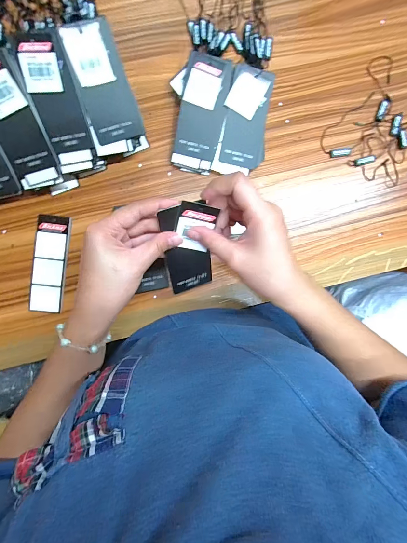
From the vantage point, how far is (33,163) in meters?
0.304

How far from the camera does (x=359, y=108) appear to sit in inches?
14.52

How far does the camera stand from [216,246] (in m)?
0.248

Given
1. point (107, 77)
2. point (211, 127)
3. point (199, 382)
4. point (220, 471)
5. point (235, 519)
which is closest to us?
point (235, 519)

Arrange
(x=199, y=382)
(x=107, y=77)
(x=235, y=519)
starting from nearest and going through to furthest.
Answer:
(x=235, y=519), (x=199, y=382), (x=107, y=77)

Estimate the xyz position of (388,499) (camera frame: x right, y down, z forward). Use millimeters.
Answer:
(98, 120, 144)

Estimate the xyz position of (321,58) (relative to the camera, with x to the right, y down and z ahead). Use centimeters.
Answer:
(15.7, -28.5, 36.5)

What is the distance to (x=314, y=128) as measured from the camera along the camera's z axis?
0.367 metres

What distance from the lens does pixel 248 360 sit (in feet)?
0.763

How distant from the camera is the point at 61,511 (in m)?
0.155

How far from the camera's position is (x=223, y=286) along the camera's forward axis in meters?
0.364

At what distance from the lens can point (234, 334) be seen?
27.3cm

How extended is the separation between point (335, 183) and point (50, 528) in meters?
0.432

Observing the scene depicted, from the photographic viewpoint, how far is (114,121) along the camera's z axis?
30.8cm

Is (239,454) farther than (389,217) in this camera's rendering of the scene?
No

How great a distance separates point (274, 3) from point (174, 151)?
238 mm

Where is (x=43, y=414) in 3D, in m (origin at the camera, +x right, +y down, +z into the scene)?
(-0.149, 0.133, 0.254)

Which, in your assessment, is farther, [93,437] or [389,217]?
[389,217]

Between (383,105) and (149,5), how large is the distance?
13.07 inches

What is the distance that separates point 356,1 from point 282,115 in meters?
0.185

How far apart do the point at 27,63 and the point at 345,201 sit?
39.8cm

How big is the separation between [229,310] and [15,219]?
0.296 metres

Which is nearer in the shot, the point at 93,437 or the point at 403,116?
the point at 93,437
